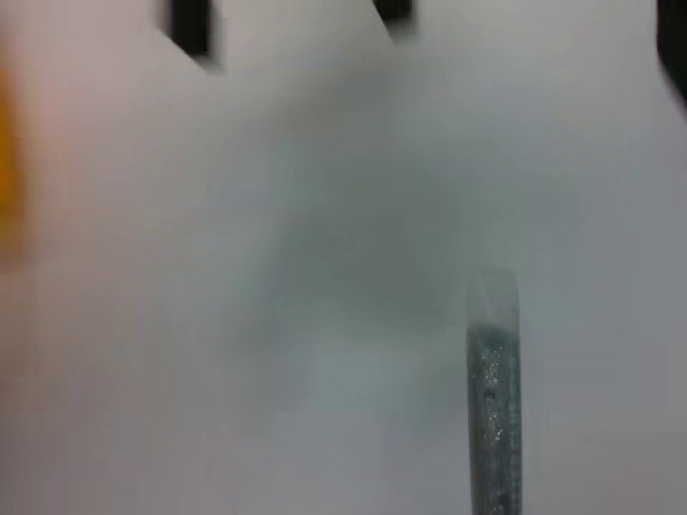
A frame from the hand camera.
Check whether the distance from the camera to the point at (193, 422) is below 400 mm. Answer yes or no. yes
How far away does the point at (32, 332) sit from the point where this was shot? about 296 mm
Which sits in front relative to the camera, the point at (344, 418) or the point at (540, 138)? the point at (344, 418)
